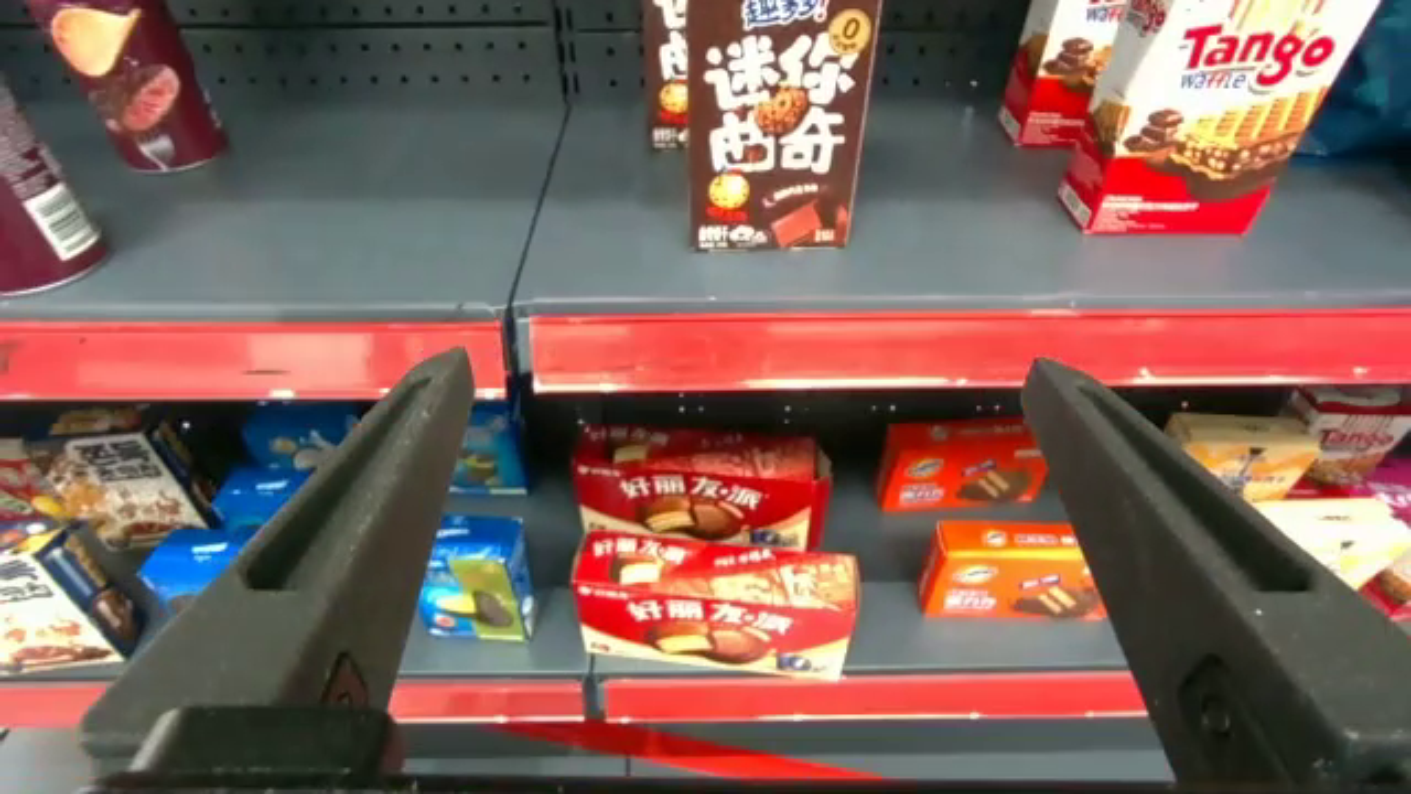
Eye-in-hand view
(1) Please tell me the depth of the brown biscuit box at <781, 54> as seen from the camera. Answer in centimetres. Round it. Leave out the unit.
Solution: 35
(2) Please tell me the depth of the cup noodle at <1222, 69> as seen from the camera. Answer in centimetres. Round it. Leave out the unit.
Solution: 38
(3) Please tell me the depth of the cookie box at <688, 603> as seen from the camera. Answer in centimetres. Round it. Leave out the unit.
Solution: 60
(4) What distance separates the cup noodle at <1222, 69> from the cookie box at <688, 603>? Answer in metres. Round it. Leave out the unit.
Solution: 0.51
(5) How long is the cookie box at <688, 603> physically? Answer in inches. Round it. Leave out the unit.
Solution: 9
